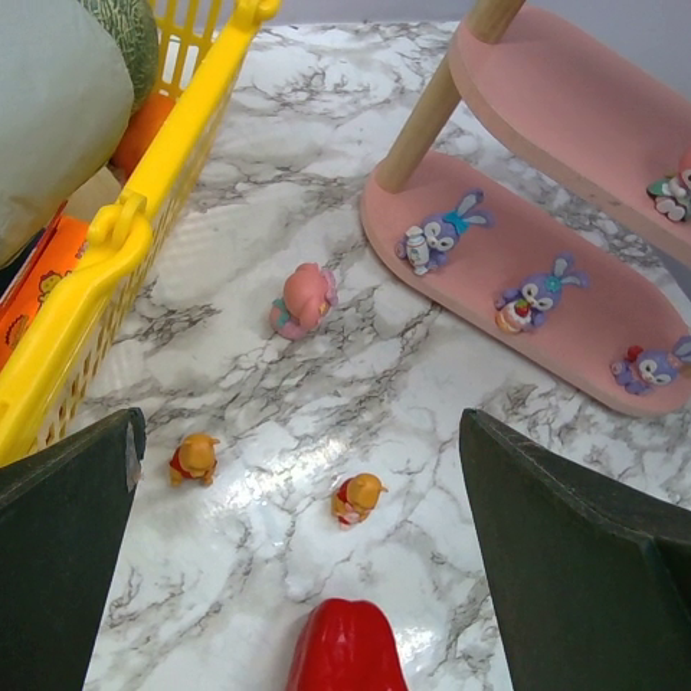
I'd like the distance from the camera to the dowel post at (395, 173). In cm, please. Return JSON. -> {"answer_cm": 53.2}
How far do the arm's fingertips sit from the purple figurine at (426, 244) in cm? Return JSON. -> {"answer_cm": 37.4}
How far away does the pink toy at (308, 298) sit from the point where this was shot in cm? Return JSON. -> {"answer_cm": 43.5}
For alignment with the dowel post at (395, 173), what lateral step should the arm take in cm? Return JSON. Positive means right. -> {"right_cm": 7.4}
